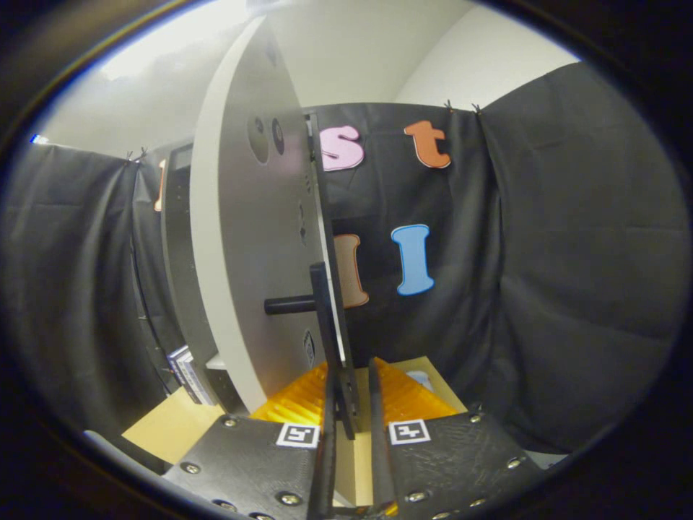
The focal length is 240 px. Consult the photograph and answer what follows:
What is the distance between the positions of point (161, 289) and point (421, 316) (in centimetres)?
117.6

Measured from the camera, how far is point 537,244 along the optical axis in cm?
71.5

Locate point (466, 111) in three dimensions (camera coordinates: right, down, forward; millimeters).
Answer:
(601, -884, 859)

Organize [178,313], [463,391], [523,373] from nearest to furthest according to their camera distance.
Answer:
[178,313] < [523,373] < [463,391]

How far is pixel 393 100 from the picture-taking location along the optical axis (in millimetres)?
2104

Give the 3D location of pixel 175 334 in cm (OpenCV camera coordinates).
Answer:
(-79.9, 38.3, 83.1)

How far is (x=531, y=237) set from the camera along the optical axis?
29.15 inches

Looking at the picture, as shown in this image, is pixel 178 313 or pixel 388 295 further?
pixel 388 295

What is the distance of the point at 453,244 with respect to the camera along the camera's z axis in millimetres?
926

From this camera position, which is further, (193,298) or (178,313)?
(193,298)

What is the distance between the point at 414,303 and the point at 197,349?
2.667 feet

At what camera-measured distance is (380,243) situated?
0.905 m

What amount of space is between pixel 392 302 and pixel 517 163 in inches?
35.04

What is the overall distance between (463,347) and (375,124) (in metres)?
1.256

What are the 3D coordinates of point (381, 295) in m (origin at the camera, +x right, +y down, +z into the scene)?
(0.140, 0.163, 0.928)

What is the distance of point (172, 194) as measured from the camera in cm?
43.2

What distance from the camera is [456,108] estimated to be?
86.3 centimetres

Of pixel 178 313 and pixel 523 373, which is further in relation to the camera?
pixel 523 373

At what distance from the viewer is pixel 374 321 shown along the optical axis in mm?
939

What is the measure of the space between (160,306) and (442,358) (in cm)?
137.0

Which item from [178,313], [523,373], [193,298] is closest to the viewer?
[178,313]

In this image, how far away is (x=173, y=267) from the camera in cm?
42.5

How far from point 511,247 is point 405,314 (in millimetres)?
590
